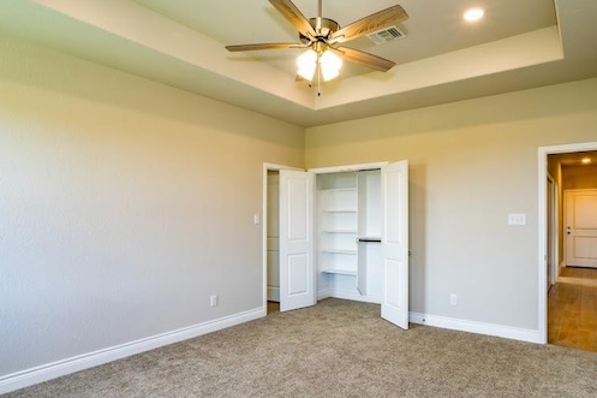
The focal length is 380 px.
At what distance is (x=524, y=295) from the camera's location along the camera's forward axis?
12.9 feet

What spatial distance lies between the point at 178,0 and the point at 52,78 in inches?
49.0

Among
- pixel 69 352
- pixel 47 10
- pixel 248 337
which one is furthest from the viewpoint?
pixel 248 337

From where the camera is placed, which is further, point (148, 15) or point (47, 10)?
point (148, 15)

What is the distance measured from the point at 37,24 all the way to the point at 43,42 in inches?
12.0

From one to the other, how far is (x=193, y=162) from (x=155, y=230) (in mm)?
887

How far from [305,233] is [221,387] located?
9.45 feet

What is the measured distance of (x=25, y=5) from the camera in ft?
8.73

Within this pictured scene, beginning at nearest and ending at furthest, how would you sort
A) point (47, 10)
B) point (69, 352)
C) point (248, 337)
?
point (47, 10) → point (69, 352) → point (248, 337)

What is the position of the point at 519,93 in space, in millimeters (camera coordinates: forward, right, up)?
(4132, 2443, 1161)

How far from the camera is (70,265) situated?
3.29m

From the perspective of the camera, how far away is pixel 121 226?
3654 millimetres

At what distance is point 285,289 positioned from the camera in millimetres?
5305

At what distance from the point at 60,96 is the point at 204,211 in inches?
68.5

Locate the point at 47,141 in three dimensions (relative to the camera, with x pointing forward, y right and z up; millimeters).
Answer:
(3230, -2070, 468)

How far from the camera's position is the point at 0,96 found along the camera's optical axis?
301 centimetres

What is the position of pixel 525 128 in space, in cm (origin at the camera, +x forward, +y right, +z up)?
(407, 249, 77)

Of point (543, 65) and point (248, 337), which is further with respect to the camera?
point (248, 337)

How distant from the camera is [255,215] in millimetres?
5015

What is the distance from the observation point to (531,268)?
3923 mm

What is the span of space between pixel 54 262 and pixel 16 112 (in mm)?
1224

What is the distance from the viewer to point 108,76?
3646mm

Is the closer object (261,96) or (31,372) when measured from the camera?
(31,372)
